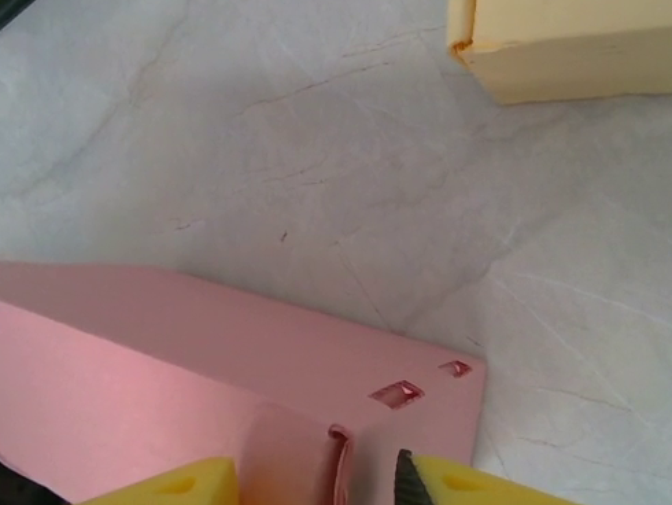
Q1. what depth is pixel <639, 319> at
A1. The camera is 151 millimeters from pixel <639, 319>.

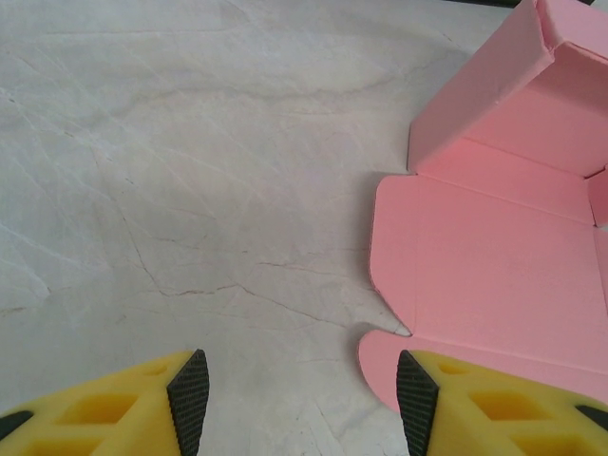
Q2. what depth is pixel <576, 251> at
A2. The camera is 253 millimeters from pixel <576, 251>.

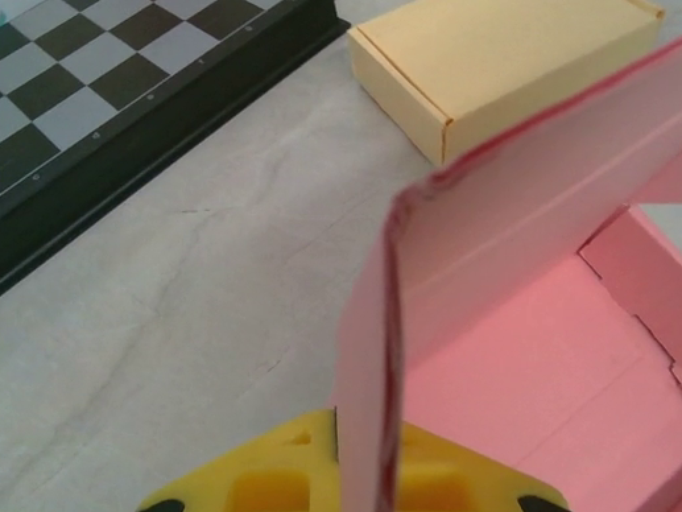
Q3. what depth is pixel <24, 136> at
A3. The camera is 307 millimeters from pixel <24, 136>.

